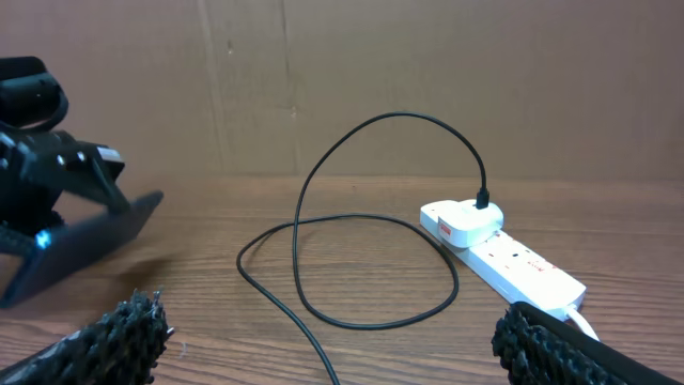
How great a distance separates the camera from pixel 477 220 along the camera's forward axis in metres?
0.378

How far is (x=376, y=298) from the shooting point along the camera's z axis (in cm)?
35.5

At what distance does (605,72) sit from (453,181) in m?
0.273

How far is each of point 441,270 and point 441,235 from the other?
3.9 centimetres

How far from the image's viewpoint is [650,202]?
0.500 meters

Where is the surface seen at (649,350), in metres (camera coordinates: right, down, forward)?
(0.258, 0.132, 0.286)

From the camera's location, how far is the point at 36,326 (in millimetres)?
341

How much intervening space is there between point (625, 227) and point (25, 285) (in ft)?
2.116

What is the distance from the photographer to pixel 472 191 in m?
0.559

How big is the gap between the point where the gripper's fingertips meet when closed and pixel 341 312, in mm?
259

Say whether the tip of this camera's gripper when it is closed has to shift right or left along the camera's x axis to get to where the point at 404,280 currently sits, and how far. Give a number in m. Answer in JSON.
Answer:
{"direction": "right", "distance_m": 0.072}

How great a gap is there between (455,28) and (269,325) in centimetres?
48.6

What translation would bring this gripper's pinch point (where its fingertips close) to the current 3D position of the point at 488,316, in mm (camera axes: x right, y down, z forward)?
(142, 83, 232)

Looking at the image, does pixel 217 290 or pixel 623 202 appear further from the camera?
pixel 623 202

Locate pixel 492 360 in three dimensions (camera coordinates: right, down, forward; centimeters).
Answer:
(12.7, 14.0, 28.5)

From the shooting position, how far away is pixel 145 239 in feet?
1.571

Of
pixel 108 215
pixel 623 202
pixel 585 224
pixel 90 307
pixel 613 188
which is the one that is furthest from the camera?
pixel 613 188

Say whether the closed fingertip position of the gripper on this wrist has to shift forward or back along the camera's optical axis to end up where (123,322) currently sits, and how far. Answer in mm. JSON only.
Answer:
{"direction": "back", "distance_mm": 18}

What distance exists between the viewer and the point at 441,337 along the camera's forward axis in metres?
0.308

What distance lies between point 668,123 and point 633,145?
0.173 ft

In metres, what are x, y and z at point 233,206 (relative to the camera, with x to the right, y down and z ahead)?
(-0.168, 0.025, 0.553)

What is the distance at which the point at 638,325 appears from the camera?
1.012 feet

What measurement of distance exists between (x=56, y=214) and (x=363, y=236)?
1.137 ft

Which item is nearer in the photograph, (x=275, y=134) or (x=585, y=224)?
(x=585, y=224)

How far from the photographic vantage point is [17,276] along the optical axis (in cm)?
26.5

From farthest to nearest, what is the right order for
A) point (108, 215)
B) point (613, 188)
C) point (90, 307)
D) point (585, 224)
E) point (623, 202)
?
point (613, 188), point (623, 202), point (585, 224), point (90, 307), point (108, 215)
